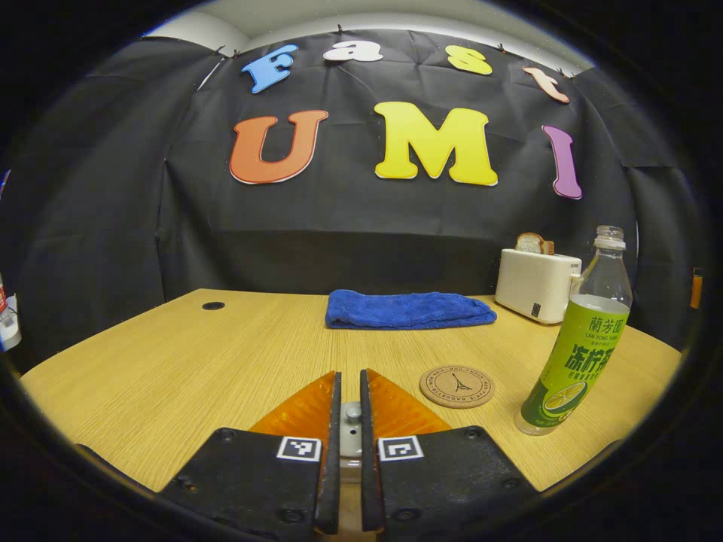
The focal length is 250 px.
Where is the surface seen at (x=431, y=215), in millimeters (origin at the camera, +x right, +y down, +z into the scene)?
(174, -156, 566)

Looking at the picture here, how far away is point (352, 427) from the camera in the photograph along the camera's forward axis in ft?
0.274

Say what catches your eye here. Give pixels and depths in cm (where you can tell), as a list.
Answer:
- upright water bottle [575,354]
- teapot lid knob [352,412]: 9.3 cm
- round cork coaster [457,387]: 22.5 cm
- wooden table [169,368]: 20.4 cm

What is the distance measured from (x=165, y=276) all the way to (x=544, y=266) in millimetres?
1027

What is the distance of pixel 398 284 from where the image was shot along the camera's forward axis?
597 millimetres

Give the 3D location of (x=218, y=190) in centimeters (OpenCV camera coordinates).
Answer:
(-42.2, -27.6, 59.0)

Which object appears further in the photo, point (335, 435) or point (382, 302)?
point (382, 302)

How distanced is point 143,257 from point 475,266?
0.981 m

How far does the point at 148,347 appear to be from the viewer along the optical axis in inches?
9.25

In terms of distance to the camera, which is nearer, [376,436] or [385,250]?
[376,436]

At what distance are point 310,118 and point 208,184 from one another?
1.278 feet

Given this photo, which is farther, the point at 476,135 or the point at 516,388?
the point at 476,135

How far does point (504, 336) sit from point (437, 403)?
0.762ft

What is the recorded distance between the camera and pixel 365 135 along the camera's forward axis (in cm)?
56.7

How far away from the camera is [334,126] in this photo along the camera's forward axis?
575 millimetres

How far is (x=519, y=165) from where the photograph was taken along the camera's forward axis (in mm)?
521

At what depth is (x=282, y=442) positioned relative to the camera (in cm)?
6.0

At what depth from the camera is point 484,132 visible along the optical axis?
1.723ft
